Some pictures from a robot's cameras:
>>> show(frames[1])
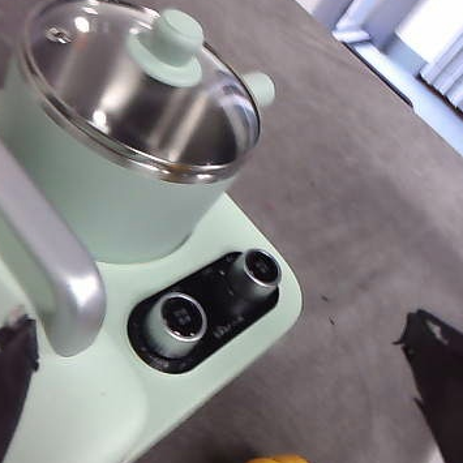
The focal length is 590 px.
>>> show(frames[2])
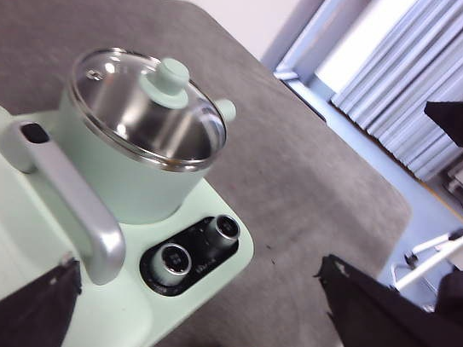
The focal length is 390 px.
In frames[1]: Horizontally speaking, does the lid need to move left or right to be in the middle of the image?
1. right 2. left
1
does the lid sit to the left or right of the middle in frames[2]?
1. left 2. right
1
